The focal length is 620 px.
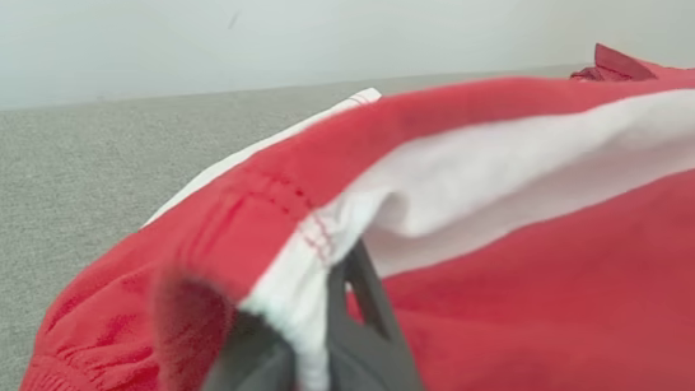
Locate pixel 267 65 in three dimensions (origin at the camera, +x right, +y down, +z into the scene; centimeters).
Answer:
(-8.2, -13.4, 63.5)

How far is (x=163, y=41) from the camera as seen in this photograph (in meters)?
0.563

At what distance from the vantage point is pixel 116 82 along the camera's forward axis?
557 mm

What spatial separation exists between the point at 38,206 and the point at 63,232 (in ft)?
0.082

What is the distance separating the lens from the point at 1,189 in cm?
28.6

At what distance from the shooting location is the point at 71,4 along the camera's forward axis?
507mm

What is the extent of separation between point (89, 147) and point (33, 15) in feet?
0.755

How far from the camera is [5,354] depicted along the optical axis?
0.672ft

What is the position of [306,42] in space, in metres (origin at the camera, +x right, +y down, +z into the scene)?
(-0.044, -0.159, 0.645)

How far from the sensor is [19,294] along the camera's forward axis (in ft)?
0.751

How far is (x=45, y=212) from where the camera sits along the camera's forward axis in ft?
0.906

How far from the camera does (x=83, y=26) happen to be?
519 millimetres

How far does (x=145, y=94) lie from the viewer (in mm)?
579

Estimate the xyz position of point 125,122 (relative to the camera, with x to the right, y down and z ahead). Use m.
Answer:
(-0.137, -0.045, 0.371)
